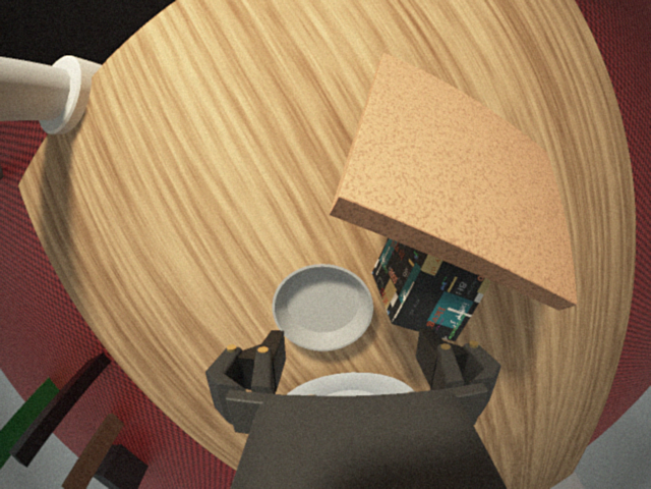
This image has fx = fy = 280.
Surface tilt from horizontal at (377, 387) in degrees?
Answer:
17
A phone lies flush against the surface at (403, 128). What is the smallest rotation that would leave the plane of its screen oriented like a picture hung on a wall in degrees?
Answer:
48
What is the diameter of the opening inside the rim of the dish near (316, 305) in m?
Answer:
0.08
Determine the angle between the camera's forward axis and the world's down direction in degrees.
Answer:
17
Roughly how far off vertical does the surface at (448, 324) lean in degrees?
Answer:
90
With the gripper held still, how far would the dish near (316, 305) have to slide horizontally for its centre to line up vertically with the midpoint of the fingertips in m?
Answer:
0.04
